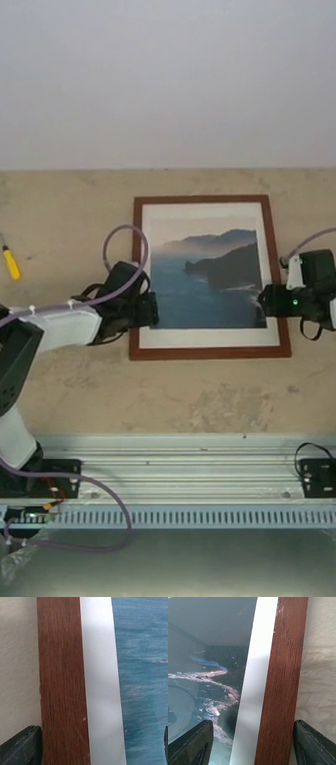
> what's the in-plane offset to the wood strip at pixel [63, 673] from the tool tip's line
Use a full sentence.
Aiming the tool tip at the wood strip at pixel [63, 673] without moving forward requires 1.7 centimetres left and 3.4 centimetres up.
